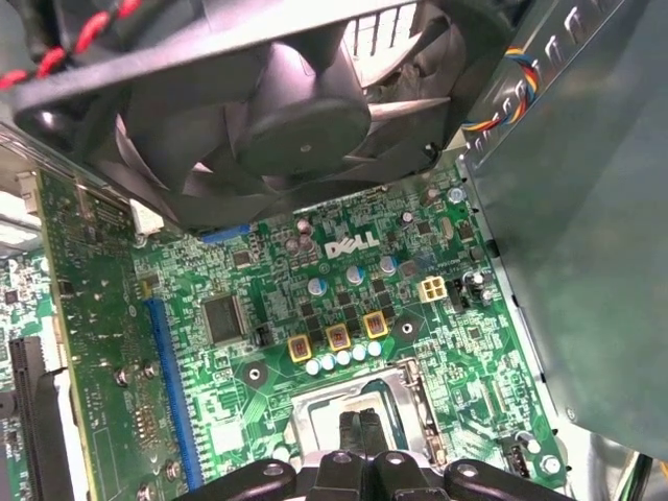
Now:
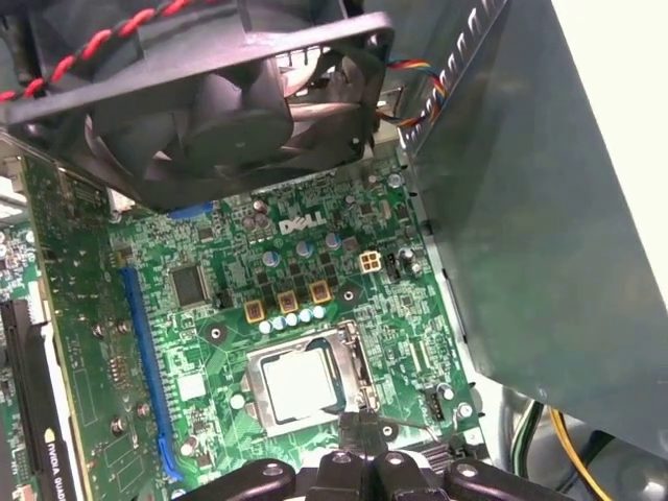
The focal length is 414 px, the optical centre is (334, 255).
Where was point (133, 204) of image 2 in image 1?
[162, 225]
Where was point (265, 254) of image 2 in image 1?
[311, 281]
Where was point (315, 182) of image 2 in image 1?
[365, 198]
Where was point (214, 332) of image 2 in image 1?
[253, 373]
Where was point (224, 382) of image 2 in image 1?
[265, 432]
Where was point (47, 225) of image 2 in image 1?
[64, 252]
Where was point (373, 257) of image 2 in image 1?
[436, 283]
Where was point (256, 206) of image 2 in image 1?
[300, 226]
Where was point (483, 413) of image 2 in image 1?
[570, 467]
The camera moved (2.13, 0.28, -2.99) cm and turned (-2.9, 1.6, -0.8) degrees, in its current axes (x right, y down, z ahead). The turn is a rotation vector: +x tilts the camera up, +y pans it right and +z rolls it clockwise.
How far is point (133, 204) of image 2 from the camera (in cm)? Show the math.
Match in image 1: (162, 225)
Lens distortion: small
Corrected for the turn = (162, 225) rotated by (2.9, -1.6, 0.8) degrees = (148, 201)
Disparity in x = 148 - 133 = 15 px
Pixels from centre = 148 - 334 = -186 px
Depth = (focal length * move right - pixels from centre * move ahead) / disparity = (414 * 2.13 - (-186) * (-2.99)) / 15 = (881.82 - 556.14) / 15 = 325.68 / 15 = 21.7 cm
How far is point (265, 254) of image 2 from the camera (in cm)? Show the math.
Match in image 1: (311, 281)
Lens distortion: small
Corrected for the turn = (311, 281) rotated by (2.9, -1.6, 0.8) degrees = (299, 260)
Disparity in x = 299 - 265 = 34 px
Pixels from centre = 299 - 334 = -35 px
Depth = (focal length * move right - pixels from centre * move ahead) / disparity = (414 * 2.13 - (-35) * (-2.99)) / 34 = (881.82 - 104.65) / 34 = 777.17 / 34 = 22.9 cm
